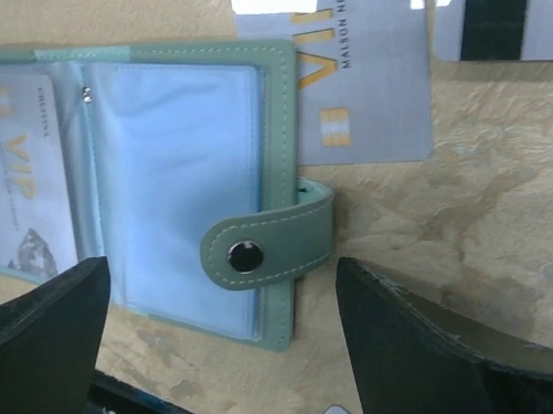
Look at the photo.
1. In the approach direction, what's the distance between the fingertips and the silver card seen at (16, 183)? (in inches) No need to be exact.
2 inches
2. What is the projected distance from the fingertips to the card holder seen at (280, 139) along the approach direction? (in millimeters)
29 millimeters
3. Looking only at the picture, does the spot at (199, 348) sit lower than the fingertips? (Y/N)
Y
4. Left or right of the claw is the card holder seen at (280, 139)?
Right
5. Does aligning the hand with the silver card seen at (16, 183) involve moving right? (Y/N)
N
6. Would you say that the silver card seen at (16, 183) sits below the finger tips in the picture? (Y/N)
N
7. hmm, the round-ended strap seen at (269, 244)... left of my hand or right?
Right
